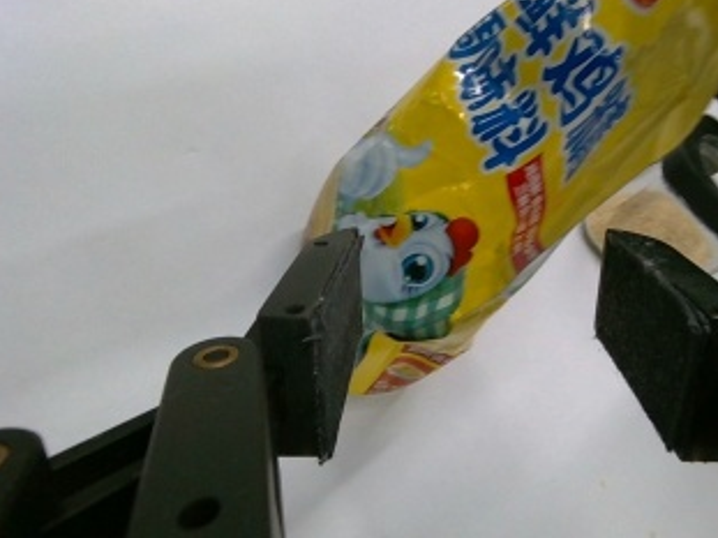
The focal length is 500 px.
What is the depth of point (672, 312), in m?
0.08
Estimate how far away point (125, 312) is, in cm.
17.9
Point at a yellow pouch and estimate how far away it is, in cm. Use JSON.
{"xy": [569, 91], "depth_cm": 13.7}
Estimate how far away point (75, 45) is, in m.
0.22
